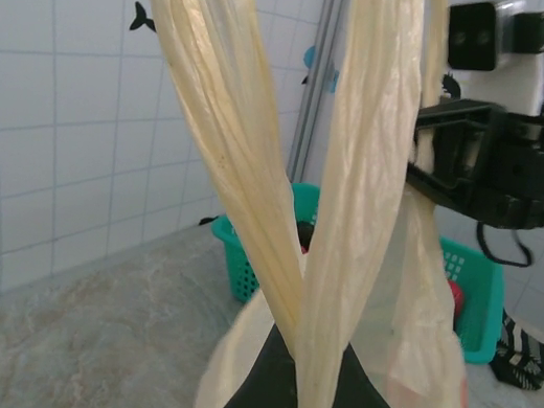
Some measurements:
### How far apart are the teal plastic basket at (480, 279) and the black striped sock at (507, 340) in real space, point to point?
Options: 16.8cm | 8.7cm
8.7cm

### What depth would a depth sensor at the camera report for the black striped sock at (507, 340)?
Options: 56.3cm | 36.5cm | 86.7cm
56.3cm

